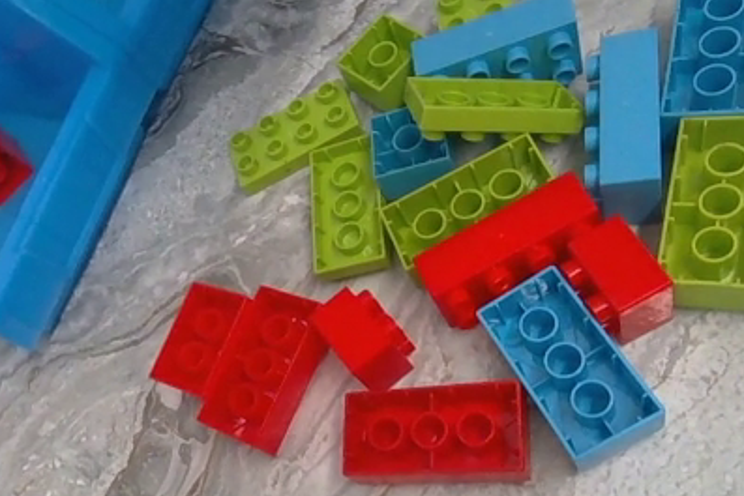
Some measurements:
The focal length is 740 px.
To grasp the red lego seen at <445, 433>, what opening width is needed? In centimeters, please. Maybe 3.4 centimeters.
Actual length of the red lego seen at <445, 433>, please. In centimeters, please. Somewhere around 6.5 centimeters.
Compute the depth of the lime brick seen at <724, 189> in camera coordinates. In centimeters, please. It's roughly 24.3 centimeters from the lens.
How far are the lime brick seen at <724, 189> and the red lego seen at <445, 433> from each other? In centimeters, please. About 12.3 centimeters apart.
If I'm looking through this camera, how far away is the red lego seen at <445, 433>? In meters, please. The camera is 0.257 meters from the red lego seen at <445, 433>.
